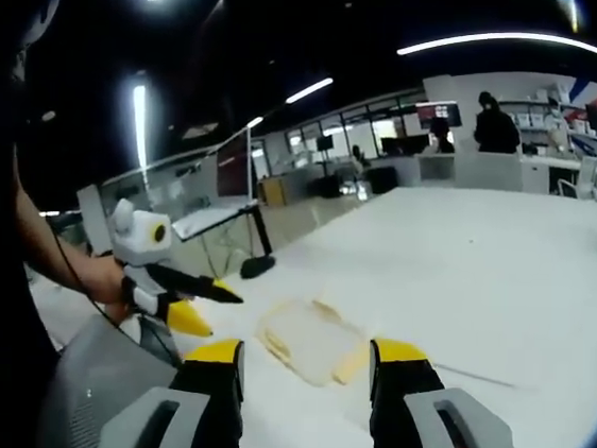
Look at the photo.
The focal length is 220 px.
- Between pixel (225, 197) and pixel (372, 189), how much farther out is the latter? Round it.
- about 362 centimeters
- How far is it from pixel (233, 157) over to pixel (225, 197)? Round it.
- about 17 centimeters
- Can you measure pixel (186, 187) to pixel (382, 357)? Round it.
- about 546 centimeters
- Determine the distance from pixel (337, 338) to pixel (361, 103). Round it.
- about 549 centimeters
